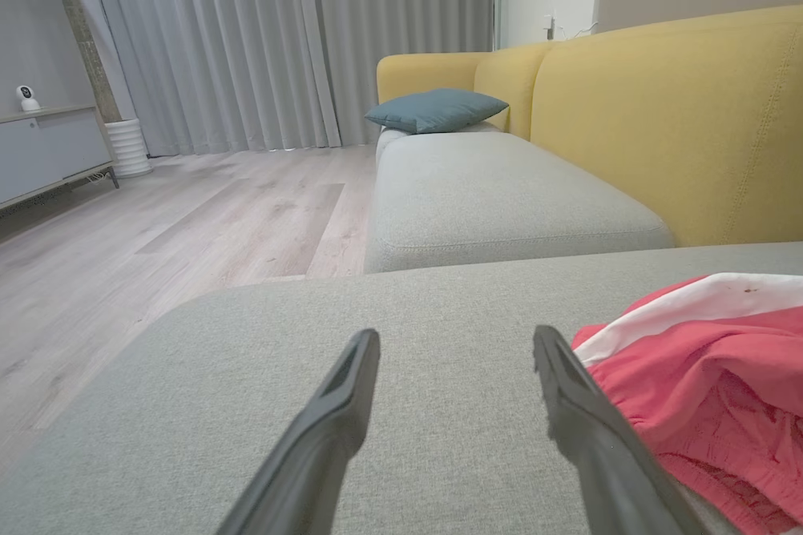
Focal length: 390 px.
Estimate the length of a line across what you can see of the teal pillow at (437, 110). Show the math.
Actual size: about 65.0 cm
Edges: (365, 117), (507, 104)
Size in pixels = sqrt((507 - 365)^2 + (117 - 104)^2) = 143 px
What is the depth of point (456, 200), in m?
0.74
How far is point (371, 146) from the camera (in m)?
3.38
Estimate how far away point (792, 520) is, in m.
0.19
